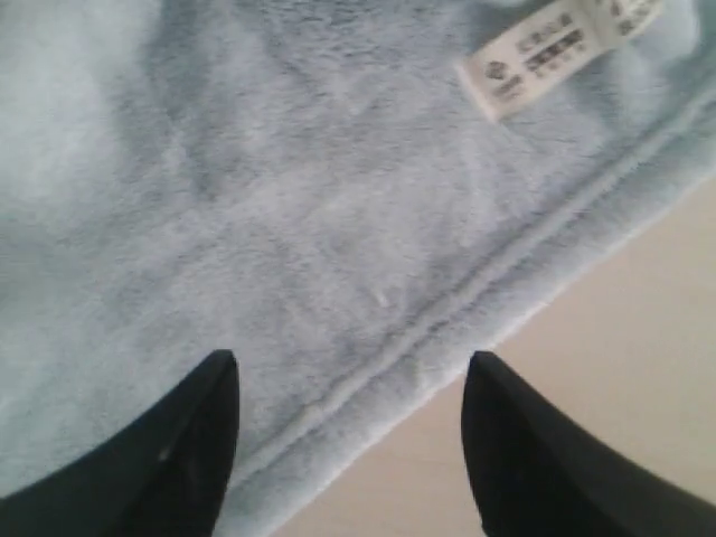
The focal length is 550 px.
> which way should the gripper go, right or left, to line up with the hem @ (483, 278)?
right
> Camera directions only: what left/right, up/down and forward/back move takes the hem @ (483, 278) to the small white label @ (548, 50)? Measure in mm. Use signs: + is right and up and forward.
[+16, +67, -12]
